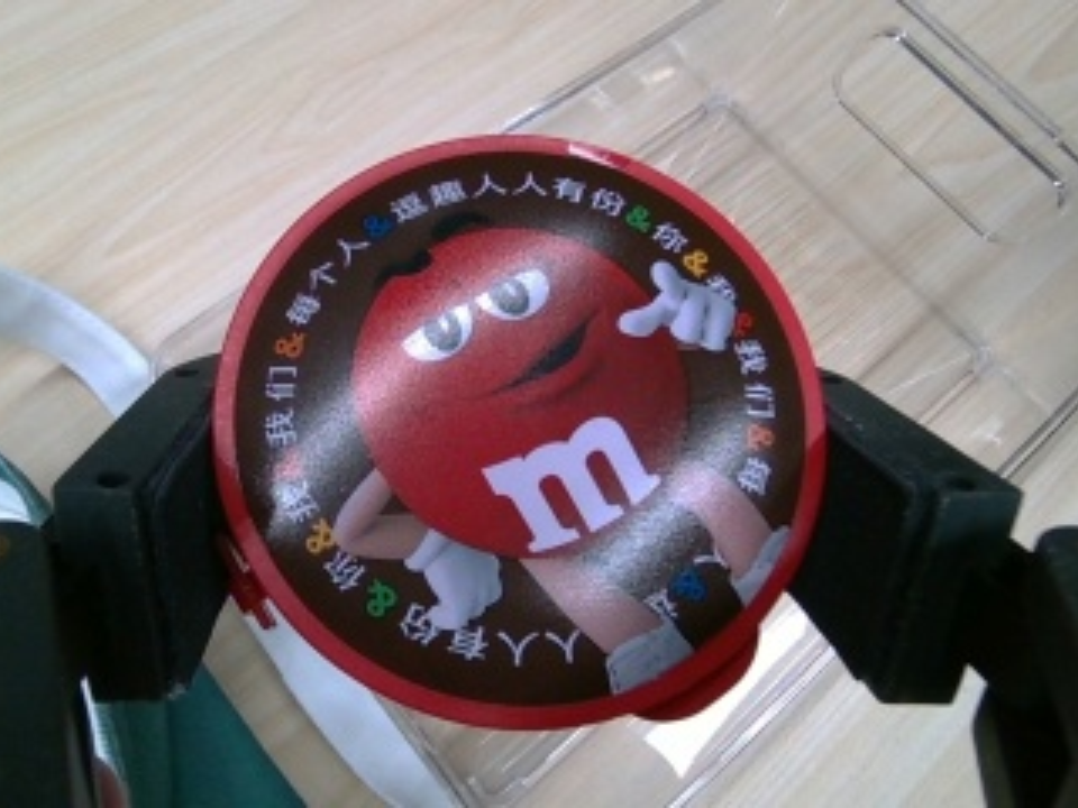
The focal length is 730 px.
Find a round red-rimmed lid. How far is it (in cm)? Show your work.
Location: (517, 409)
Edge pixels: (217, 430), (823, 430)
Apparent size = 823 − 217 = 606 px
Physical size ≈ 7.0 cm
Depth = focal length × physical size / apparent size = 730 × 7.0 / 606 = 8.4 cm
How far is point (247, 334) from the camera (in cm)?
8.6
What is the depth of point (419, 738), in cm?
23.0
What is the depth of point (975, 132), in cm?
31.8
